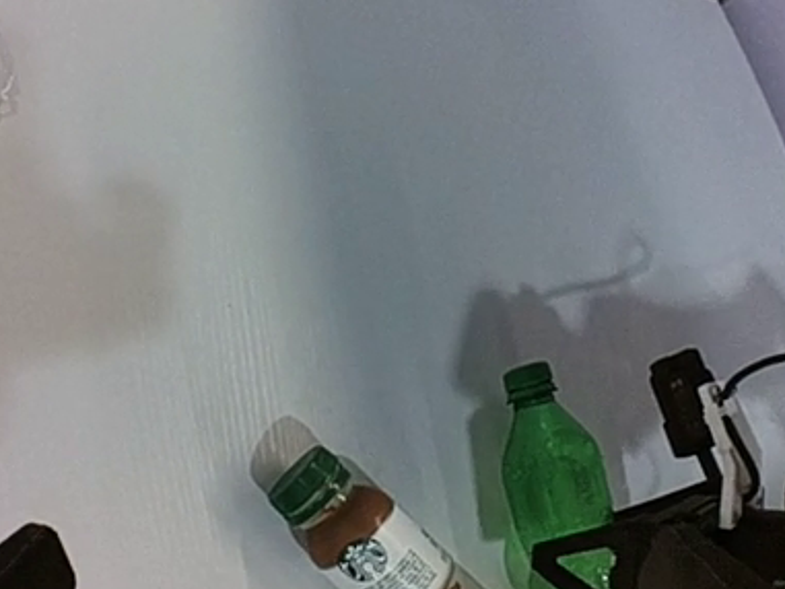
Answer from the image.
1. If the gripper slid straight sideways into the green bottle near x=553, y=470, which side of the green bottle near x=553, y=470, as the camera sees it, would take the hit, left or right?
left
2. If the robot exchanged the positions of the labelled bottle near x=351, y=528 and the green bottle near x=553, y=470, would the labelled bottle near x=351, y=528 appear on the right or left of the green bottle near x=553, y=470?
right
